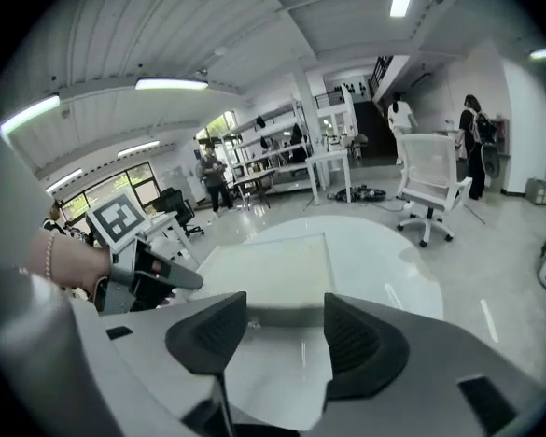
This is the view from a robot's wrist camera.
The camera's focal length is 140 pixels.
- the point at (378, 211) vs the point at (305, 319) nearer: The point at (305, 319)
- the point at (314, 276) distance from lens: 0.17 m
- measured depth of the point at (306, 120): 2.58 m
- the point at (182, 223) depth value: 2.40 m
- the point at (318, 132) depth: 2.58 m
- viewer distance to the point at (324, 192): 2.60 m
